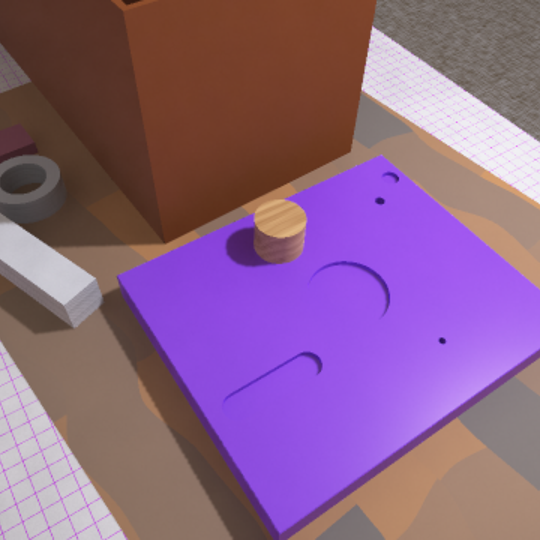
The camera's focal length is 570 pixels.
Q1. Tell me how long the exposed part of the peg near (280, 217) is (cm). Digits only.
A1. 2.4

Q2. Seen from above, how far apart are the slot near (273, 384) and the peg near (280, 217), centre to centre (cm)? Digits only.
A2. 9.8

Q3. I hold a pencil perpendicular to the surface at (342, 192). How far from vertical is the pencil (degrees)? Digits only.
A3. 0

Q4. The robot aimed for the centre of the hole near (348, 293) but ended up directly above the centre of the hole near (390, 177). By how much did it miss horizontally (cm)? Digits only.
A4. 10.9

